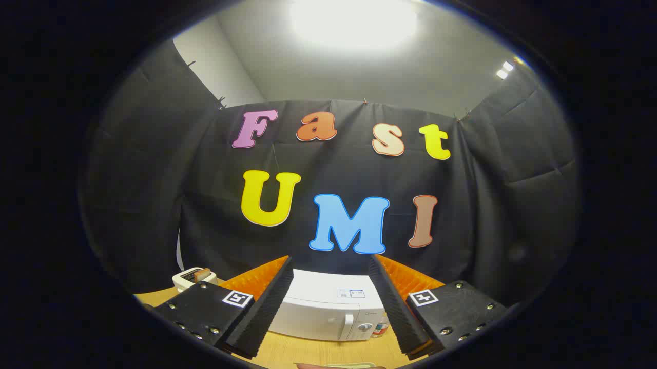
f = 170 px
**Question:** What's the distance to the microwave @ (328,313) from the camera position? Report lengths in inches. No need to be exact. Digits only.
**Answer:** 13

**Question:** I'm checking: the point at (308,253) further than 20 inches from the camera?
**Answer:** yes

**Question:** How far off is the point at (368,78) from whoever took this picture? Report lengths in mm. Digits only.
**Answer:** 1601

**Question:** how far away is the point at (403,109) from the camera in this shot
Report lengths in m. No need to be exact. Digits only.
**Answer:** 0.92

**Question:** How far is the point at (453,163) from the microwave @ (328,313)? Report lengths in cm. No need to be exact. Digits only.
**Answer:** 100

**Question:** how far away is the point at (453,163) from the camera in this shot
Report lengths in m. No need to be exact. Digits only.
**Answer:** 0.78

